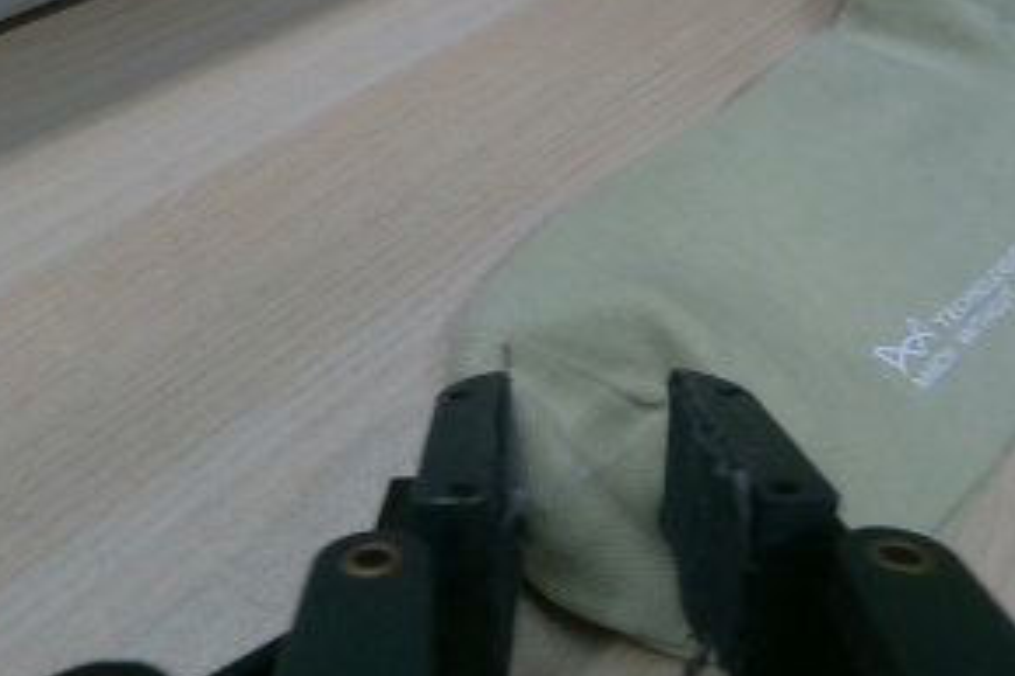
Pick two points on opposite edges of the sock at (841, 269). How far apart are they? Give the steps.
Physical span ≈ 8.1 cm
Endpoints: (718, 118), (995, 457)
Span in the image = √((995 − 718)² + (457 − 118)²) = 438 px
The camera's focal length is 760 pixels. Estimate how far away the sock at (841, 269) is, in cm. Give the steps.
Depth = focal length × physical span ÷ span in the image = 760 × 8.1 ÷ 438 = 14.1 cm
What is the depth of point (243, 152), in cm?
14.1
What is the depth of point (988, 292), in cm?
13.2
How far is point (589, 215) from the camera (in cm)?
13.2
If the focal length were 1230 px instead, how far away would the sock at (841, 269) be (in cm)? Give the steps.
Depth = focal length × physical span ÷ span in the image = 1230 × 8.1 ÷ 438 = 22.7 cm
